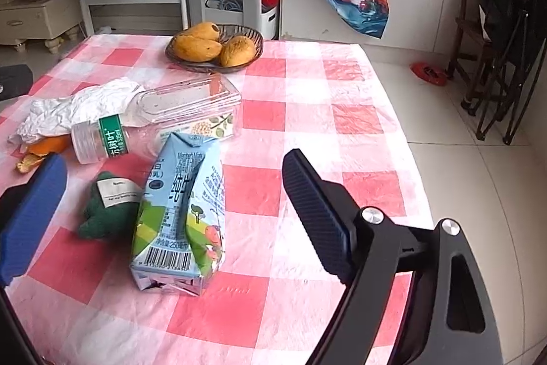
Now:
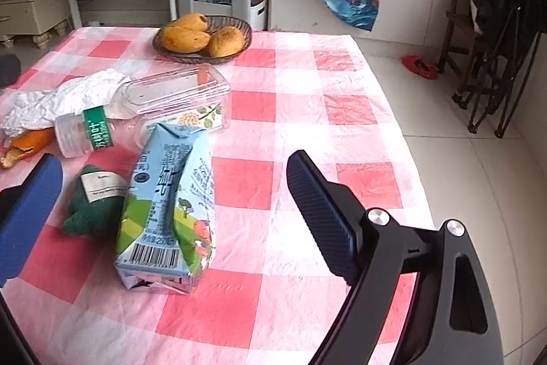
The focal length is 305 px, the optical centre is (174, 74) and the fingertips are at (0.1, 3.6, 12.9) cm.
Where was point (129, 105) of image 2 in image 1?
[143, 114]
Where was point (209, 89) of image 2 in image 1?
[221, 99]
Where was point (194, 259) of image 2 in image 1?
[205, 262]
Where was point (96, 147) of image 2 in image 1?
[112, 154]
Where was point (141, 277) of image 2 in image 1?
[155, 279]
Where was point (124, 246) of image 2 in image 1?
[138, 249]
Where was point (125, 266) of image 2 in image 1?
[139, 268]
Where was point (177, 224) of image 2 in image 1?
[189, 229]
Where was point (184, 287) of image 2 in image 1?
[194, 289]
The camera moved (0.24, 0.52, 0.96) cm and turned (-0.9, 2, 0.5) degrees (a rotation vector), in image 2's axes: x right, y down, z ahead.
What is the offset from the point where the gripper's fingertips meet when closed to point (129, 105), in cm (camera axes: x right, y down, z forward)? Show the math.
In image 1: (143, 114)
Lens distortion: small
Corrected for the turn = (143, 114) rotated by (0.9, -2, -0.5) degrees = (133, 110)
Shift in y = 110 - 105 = 5 px, too small to triangulate
Depth ≈ 25.5 cm
Right of the camera = (x - centre x) · depth / focal length = (129 - 174) · 25.5 / 305 = -3.8 cm
Down from the camera = (y - centre y) · depth / focal length = (105 - 74) · 25.5 / 305 = 2.6 cm
Offset = (right, down, depth) - fingertips = (-3.8, 2.6, 25.5) - (0.1, 3.6, 12.9) = (-3.9, -1.0, 12.6) cm
Between the fingers? no
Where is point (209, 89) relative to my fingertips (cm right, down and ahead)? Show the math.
In image 1: (221, 99)
Lens distortion: small
Corrected for the turn = (221, 99) rotated by (0.9, -2, -0.5) degrees = (210, 94)
Shift in y = 94 - 89 = 5 px, too small to triangulate
Depth ≈ 27.0 cm
Right of the camera = (x - centre x) · depth / focal length = (209 - 174) · 27.0 / 305 = 3.1 cm
Down from the camera = (y - centre y) · depth / focal length = (89 - 74) · 27.0 / 305 = 1.3 cm
Offset = (right, down, depth) - fingertips = (3.1, 1.3, 27.0) - (0.1, 3.6, 12.9) = (3.0, -2.3, 14.1) cm
Between the fingers? no
